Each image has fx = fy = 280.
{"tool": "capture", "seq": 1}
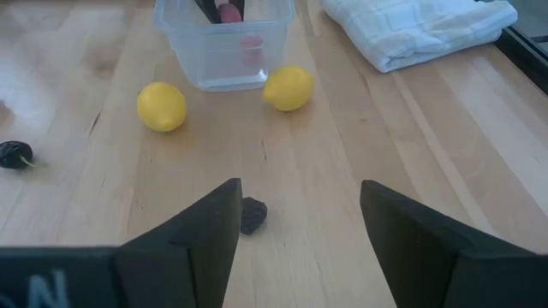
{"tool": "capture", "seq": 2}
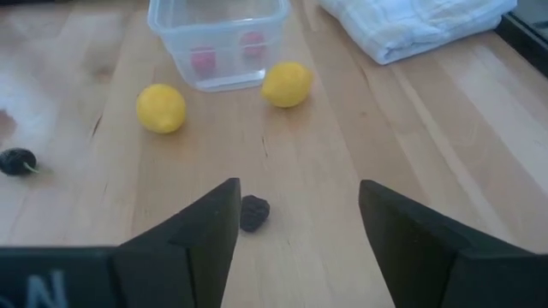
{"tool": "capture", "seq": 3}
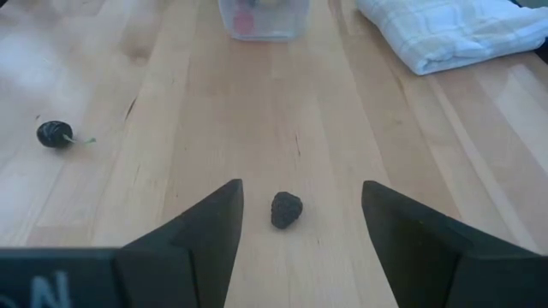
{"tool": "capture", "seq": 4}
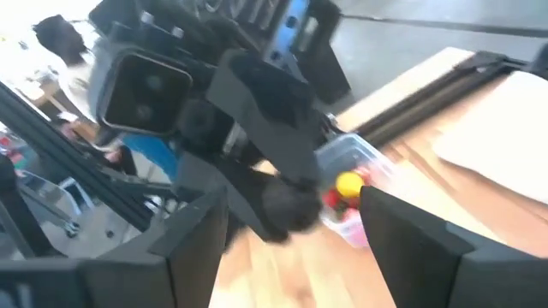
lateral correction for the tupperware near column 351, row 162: right
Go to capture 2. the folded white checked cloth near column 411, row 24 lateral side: right
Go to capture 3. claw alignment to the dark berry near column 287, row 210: 0 cm left and 6 cm down
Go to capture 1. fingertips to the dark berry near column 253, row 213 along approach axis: 8 cm
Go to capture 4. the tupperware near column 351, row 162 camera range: 52 cm
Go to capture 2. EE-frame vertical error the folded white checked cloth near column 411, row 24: 8 cm up
